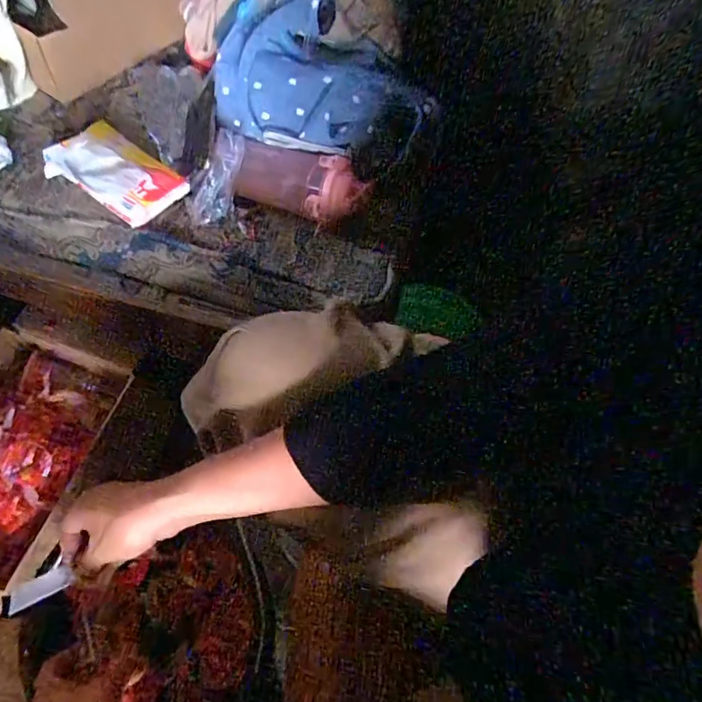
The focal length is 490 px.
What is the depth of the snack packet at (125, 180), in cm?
63.4
